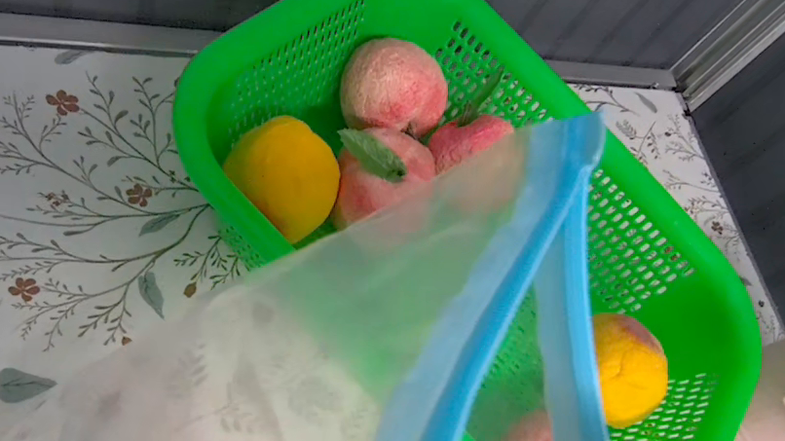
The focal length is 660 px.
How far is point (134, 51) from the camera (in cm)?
45.9
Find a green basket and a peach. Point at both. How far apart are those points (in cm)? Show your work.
Green basket: at (267, 68), depth ≈ 39.3 cm
Peach: at (391, 77), depth ≈ 43.4 cm
Offset across the image ≈ 7.6 cm
Depth offset = 43.4 - 39.3 = 4.1 cm
Straight-line distance = √(offset across the image² + depth offset²) = √(7.6² + 4.1²) = 8.6 cm
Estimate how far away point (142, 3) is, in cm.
45.8
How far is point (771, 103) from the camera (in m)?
0.68
